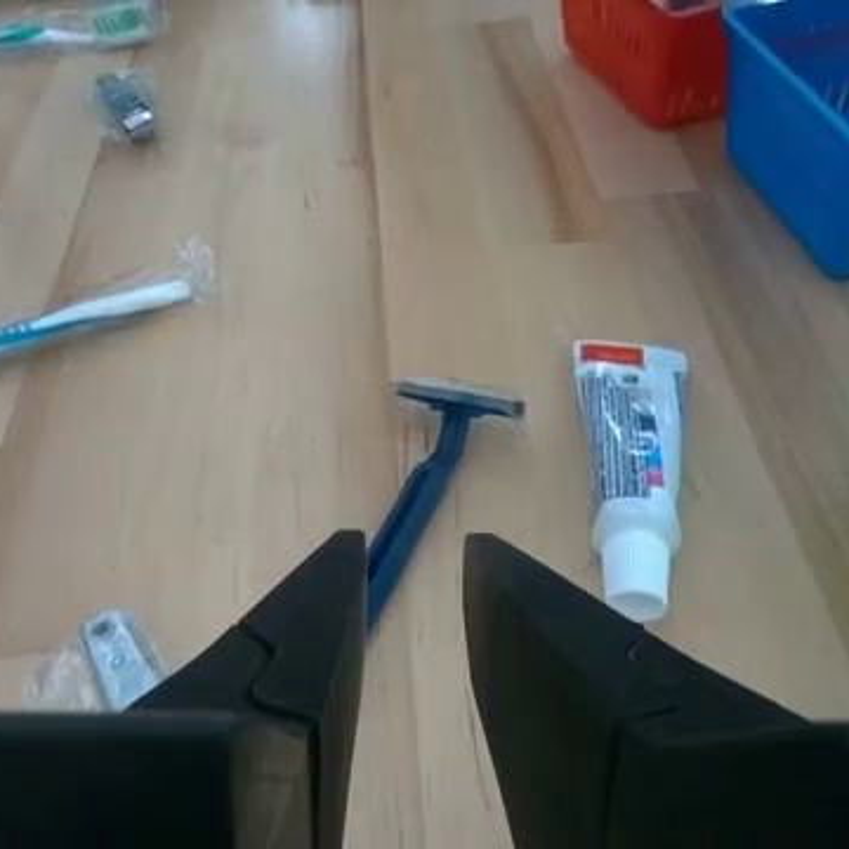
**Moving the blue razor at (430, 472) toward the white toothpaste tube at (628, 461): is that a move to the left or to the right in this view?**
Right.

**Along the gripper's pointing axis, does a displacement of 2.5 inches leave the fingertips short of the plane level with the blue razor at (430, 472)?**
Yes.

